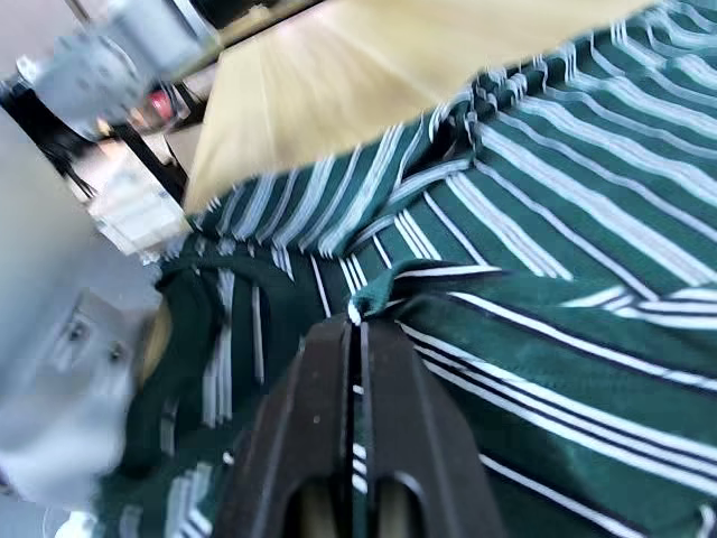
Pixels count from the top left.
What's the depth of the spot at [59, 331] in this frame in centimeters? A rough figure will do.
17
Please estimate how far the spot at [59, 331] lies from the spot at [249, 314]. Measure in centimeters. A rough figure will do.
9
Please tell me the depth of the spot at [249, 314] as seen from the camera. Measure in centimeters. A rough figure will do.
17
Find the distance between the spot at [235, 359] and the camera. Measure in centimeters. A rough figure will do.
16
I'm trying to figure out if the spot at [552, 508] or the spot at [304, 251] is closer to the camera. Which?
spot at [552, 508]
Looking at this photo, what's the depth of the spot at [294, 215] in centimeters? A rough figure will do.
22
